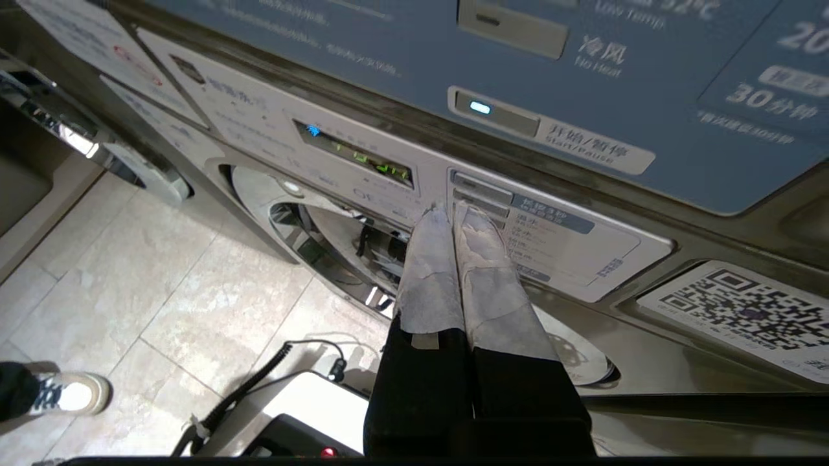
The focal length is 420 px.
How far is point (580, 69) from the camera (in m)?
0.109
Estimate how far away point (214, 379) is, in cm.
120.5
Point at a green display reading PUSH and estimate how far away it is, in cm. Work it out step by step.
Location: (320, 140)
Endpoints: (297, 129), (411, 178)
Span in the image = sqrt((411 - 297)**2 + (178 - 129)**2) = 124 px
True span ~ 6.9 cm
Depth = focal length * true span / span in the image = 420 * 6.9 / 124 = 23.4 cm
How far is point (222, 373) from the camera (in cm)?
120.8
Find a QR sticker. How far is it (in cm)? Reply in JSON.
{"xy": [755, 312], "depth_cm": 19.3}
